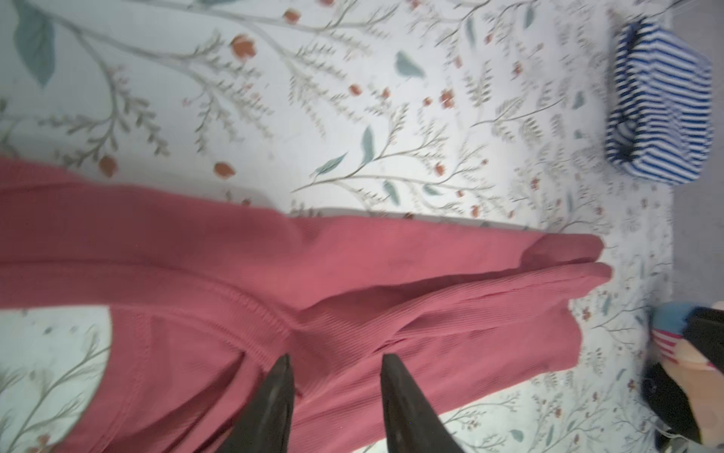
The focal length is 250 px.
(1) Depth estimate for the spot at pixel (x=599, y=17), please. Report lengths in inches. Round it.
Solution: approx. 13 inches
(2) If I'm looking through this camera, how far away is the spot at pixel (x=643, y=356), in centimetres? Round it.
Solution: approx. 38 centimetres
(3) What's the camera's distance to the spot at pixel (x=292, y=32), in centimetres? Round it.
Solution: approx. 17 centimetres
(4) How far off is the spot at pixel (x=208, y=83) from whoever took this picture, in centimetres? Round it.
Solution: approx. 15 centimetres
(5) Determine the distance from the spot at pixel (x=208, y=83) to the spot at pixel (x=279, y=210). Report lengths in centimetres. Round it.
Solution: approx. 8 centimetres
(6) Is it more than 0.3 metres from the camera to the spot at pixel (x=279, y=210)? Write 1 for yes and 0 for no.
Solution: 0
